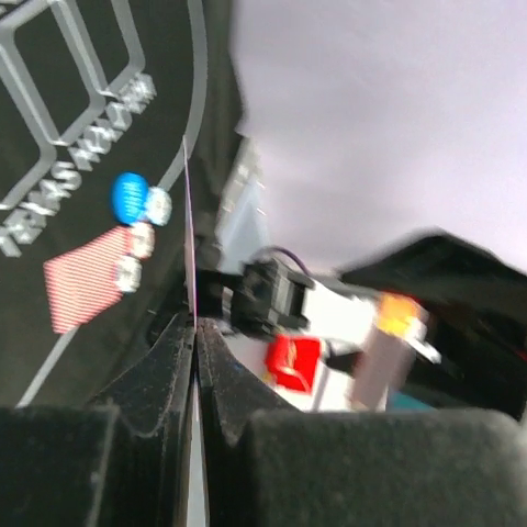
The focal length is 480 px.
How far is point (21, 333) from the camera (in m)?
0.36
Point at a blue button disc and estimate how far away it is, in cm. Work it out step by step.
Location: (130, 189)
Edges: (130, 172), (130, 224)
Size in pixels = 224 - 172 = 52 px
Physical size ≈ 5.0 cm
Depth = focal length * physical size / size in pixels = 480 * 5.0 / 52 = 46.2 cm
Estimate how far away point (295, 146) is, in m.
0.74
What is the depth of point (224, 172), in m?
0.64
